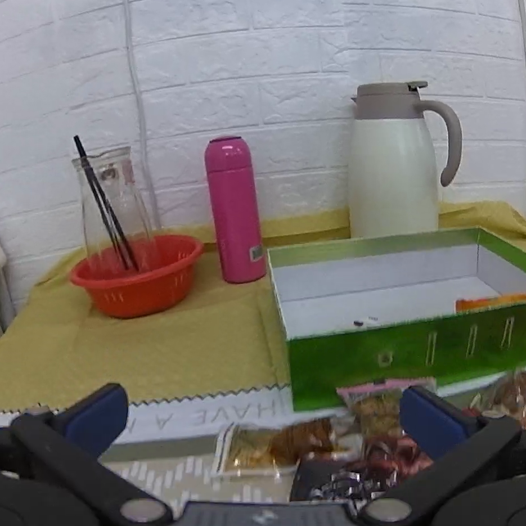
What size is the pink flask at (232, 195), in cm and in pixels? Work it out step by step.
Physical size ≈ 20.0 cm
Edge pixels: (224, 137), (246, 281)
Size in the image = sqrt((246 - 224)^2 + (281 - 137)^2) = 146 px
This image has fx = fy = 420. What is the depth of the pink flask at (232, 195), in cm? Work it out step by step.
Distance = focal length * physical size / size in the image = 420 * 20.0 / 146 = 57.5 cm
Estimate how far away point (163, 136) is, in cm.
59.0
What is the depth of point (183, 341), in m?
0.448
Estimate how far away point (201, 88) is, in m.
0.569
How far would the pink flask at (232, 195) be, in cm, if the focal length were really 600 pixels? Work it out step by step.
Distance = focal length * physical size / size in the image = 600 * 20.0 / 146 = 82.2 cm
